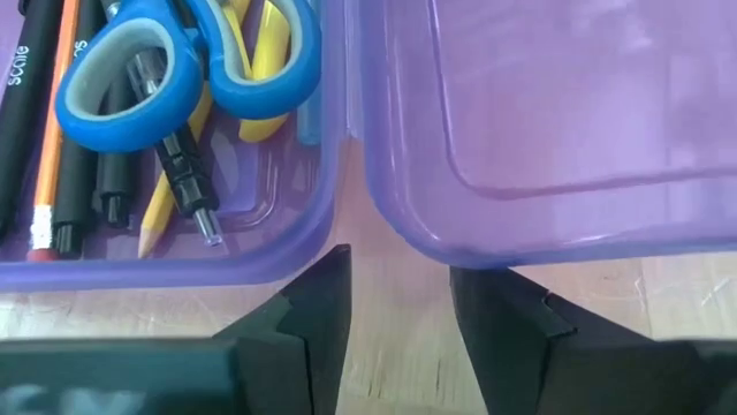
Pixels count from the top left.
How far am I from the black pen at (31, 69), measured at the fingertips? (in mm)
~149 mm
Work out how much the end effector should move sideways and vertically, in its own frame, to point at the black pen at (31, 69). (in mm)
left by 131 mm, up by 55 mm
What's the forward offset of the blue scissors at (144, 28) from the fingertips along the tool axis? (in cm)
~2.9 cm
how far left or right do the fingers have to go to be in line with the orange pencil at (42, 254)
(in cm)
left by 11.3 cm
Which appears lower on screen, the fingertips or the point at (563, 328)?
the point at (563, 328)
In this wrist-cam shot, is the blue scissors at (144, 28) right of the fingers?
no
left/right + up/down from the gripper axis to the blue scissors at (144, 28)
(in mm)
left by 79 mm, up by 67 mm
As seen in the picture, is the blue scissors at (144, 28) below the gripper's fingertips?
no
